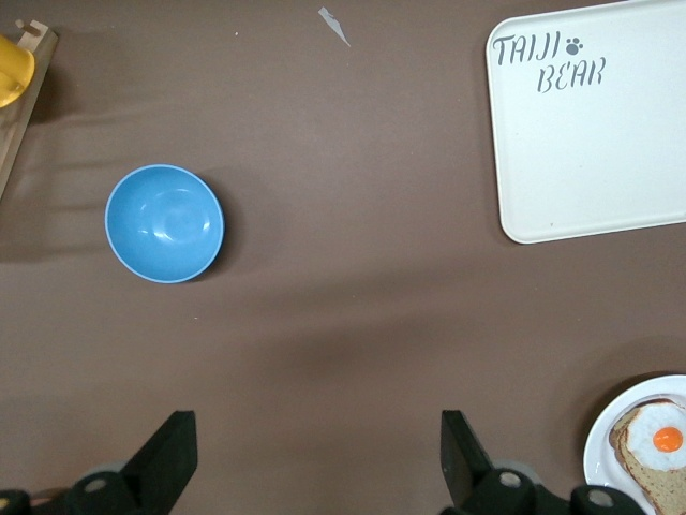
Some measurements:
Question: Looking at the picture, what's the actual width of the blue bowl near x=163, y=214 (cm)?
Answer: Approximately 13.1cm.

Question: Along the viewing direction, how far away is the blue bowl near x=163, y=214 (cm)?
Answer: The camera is 50.7cm from the blue bowl near x=163, y=214.

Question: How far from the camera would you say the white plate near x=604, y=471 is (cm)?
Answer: Looks like 55.3cm.

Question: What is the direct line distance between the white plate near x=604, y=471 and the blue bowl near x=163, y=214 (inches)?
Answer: The distance is about 26.2in.

